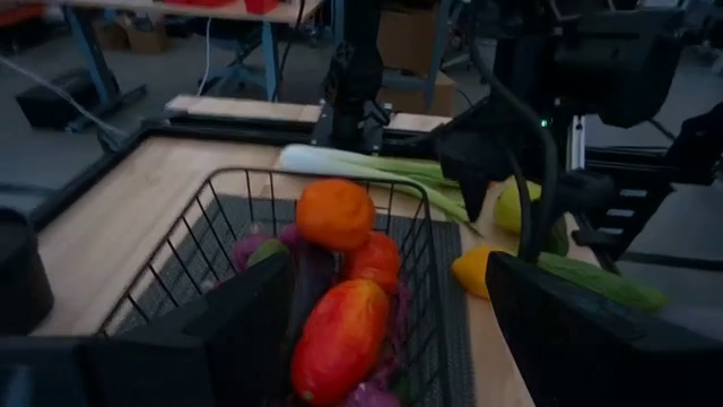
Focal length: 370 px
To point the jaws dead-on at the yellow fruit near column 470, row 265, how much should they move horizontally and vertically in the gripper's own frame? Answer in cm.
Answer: 10.7 to the right and 14.4 down
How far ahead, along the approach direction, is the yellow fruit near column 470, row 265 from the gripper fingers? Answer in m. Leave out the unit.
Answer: 0.264
